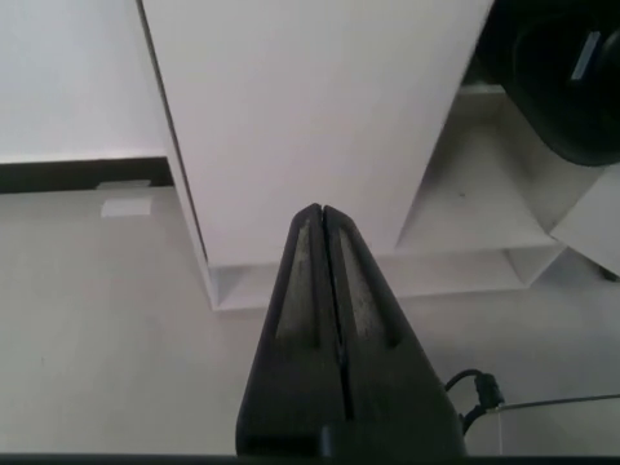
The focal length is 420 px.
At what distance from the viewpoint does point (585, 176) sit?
16.24 inches

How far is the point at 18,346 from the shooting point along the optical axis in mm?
473

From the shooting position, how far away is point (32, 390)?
443 mm

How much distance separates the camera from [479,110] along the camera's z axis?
577 millimetres

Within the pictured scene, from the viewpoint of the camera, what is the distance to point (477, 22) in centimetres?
28.5

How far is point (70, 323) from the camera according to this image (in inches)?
19.56

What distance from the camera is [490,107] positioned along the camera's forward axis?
0.58 m

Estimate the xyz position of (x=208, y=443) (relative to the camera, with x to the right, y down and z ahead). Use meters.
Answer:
(-0.106, 0.220, 0.430)

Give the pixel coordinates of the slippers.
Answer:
[575,89]

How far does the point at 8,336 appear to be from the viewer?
480 mm

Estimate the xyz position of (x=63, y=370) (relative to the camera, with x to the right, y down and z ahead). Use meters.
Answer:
(-0.279, 0.156, 0.460)
